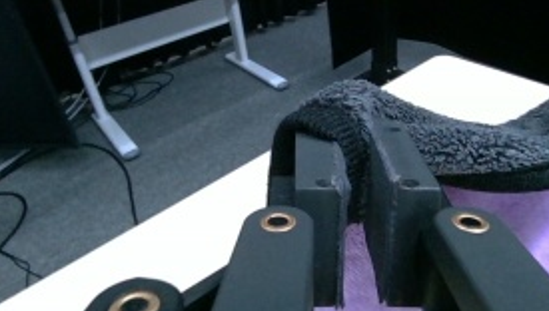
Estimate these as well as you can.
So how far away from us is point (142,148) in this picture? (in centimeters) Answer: About 187.9 cm.
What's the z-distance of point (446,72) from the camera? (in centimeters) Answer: Around 66.4 cm.
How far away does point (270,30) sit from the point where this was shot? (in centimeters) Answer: 272.8 cm, roughly.
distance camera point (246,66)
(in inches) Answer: 89.6 in.
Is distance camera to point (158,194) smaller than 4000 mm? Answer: yes
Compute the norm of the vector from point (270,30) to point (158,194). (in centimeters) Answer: It's about 149.1 cm.
